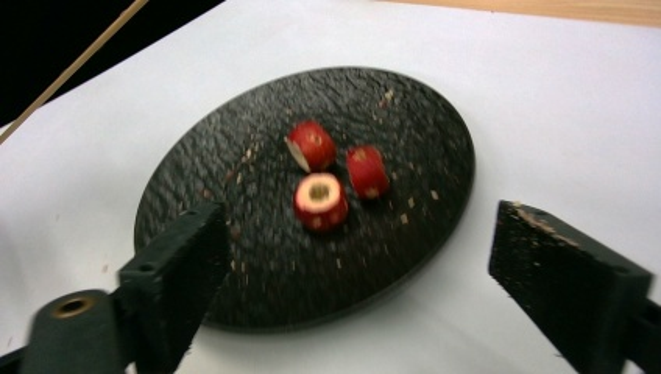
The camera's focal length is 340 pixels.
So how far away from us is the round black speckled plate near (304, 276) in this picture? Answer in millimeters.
167
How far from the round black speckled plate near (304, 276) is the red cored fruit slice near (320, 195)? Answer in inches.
1.7
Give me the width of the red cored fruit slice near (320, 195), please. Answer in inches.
1.1
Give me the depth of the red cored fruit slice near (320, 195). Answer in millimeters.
182
